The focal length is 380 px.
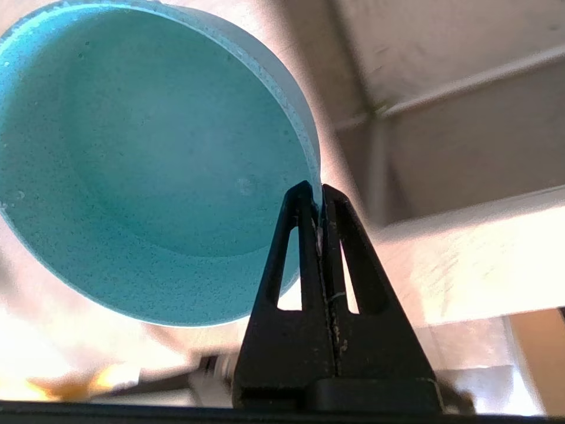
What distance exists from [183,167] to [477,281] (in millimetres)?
252

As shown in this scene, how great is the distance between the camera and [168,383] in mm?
512

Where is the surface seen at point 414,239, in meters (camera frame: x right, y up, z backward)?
(0.102, -0.021, -0.294)

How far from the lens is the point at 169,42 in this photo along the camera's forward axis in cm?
13.7

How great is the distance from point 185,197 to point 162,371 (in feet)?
1.237

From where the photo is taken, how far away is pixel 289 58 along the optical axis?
0.812 feet

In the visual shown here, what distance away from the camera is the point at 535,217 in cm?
26.4

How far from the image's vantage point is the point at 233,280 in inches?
6.84

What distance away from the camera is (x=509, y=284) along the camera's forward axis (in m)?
0.300

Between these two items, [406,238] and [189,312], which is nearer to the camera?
[189,312]

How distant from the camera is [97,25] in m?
0.128

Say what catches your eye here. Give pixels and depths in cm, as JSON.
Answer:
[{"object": "bowl", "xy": [137, 164], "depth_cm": 17.6}]

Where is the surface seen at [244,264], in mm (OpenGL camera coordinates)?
(-18, -24, -178)

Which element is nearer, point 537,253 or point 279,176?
point 279,176

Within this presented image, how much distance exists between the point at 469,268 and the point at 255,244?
0.203 m

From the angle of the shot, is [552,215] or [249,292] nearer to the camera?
[249,292]

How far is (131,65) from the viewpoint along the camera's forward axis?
14.6cm
